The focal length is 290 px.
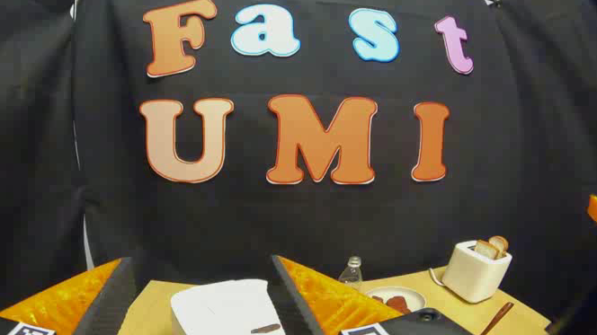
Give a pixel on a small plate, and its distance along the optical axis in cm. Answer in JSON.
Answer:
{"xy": [396, 300], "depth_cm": 77.5}

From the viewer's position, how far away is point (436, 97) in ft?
3.273

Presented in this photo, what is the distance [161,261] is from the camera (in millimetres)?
959

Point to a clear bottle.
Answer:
(352, 272)

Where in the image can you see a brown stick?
[495, 319]

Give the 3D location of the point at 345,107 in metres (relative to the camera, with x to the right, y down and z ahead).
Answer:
(0.166, -0.220, 0.943)

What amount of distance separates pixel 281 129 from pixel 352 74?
13.13 inches

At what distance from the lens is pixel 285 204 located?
37.64 inches

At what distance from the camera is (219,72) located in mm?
883

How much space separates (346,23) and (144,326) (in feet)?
4.104

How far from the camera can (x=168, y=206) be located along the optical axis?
0.926m

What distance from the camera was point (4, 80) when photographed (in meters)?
0.448

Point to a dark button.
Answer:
[265,329]

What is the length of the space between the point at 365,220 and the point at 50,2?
1458 mm

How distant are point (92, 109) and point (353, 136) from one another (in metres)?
0.945

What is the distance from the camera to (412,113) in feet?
3.235

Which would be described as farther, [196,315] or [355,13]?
[355,13]

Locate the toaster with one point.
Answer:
[475,270]

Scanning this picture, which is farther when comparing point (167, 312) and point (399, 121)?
point (399, 121)

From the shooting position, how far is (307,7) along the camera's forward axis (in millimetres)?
906

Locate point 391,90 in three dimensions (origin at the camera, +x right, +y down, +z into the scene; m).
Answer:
(0.351, -0.294, 0.967)

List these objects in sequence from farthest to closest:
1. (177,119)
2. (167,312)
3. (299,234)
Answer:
(299,234) → (177,119) → (167,312)
